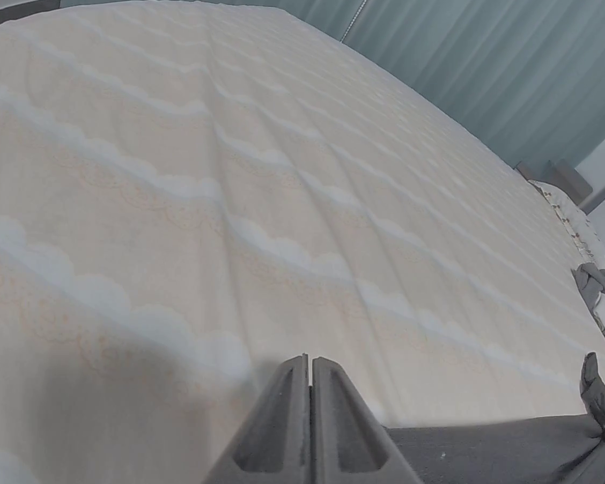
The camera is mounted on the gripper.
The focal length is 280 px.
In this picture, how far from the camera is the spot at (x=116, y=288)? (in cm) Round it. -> 10
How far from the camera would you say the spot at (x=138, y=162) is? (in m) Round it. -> 0.15
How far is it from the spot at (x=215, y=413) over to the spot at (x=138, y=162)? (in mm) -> 140
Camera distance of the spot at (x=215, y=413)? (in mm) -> 95
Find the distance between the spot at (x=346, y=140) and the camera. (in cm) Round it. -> 30
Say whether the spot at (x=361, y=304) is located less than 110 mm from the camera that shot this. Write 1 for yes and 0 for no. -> 0
